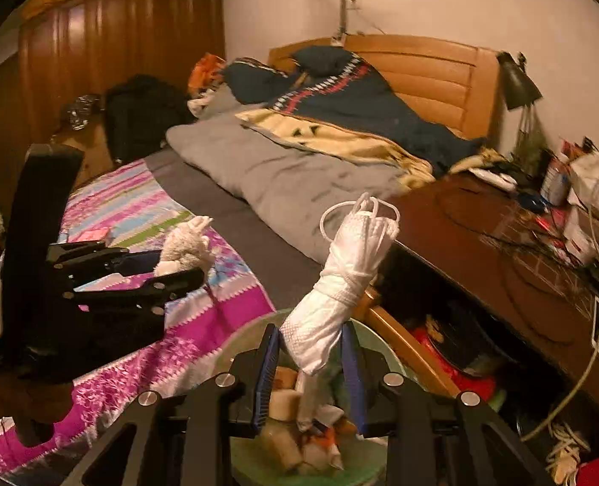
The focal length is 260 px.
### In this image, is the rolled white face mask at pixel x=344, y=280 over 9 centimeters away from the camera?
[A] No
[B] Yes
B

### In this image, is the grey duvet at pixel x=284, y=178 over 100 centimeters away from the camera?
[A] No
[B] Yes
A

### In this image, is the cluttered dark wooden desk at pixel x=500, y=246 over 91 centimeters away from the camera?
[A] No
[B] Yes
A

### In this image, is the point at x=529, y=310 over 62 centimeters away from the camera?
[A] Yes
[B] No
B

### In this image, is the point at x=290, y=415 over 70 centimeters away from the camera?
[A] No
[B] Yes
A

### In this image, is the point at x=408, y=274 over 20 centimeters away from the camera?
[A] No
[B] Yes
B

